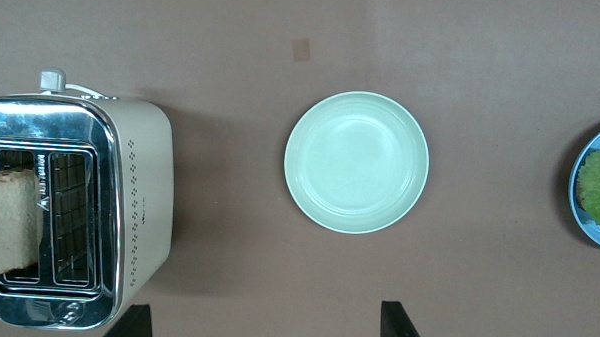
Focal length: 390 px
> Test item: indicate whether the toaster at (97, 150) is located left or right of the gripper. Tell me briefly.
Measured against the claw, the toaster at (97, 150) lies left.
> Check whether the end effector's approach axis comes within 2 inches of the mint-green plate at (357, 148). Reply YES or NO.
NO
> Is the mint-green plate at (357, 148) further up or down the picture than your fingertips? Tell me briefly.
In the picture, the mint-green plate at (357, 148) appears further up.
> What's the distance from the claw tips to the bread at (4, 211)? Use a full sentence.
Measured from the fingertips, the bread at (4, 211) is 0.342 metres away.
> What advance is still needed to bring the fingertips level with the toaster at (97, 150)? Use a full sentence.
In the gripper's forward direction, the gap from the tips to the toaster at (97, 150) measures 0.220 metres.
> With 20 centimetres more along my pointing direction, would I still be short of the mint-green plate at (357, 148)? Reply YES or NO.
YES
